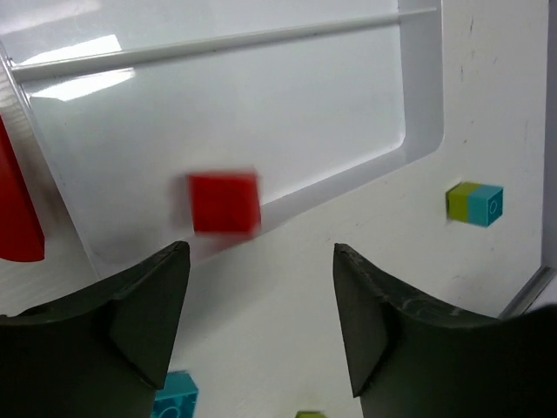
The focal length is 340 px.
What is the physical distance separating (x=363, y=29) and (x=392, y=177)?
0.407 ft

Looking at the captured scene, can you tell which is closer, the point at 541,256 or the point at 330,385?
the point at 330,385

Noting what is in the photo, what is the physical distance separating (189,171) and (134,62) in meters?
0.063

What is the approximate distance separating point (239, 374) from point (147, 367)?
0.172 m

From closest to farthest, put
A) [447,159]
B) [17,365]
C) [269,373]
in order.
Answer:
[17,365]
[269,373]
[447,159]

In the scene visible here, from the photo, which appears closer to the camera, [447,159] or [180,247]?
[180,247]

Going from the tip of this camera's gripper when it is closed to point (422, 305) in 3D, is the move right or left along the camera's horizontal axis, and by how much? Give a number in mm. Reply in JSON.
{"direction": "right", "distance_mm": 41}

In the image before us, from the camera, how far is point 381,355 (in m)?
0.081

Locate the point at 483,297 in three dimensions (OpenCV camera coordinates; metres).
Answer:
(0.290, 0.116, 0.463)

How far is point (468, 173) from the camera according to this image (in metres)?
0.376

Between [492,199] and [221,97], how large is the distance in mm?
282

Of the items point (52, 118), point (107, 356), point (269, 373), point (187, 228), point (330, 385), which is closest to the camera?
point (107, 356)

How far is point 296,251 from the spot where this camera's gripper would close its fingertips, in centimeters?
11.4

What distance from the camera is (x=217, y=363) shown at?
0.792 ft

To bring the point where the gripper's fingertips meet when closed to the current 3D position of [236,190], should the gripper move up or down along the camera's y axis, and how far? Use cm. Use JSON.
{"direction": "up", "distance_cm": 2.8}

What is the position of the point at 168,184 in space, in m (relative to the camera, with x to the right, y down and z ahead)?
(-0.059, -0.016, 0.194)

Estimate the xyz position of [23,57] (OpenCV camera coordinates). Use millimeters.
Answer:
(-108, -68, 148)

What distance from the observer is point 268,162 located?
8.98 inches

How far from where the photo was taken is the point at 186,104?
0.191m

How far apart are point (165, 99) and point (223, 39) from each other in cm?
4.8

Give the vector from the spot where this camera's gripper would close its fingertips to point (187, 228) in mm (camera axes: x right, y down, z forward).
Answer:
(-46, -7, 57)

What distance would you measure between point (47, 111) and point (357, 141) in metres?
0.206

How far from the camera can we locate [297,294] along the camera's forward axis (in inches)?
10.65

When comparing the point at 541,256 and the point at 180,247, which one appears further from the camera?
the point at 541,256

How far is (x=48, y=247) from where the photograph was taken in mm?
169

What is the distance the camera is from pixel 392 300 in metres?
0.084

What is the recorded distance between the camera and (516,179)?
0.446 meters
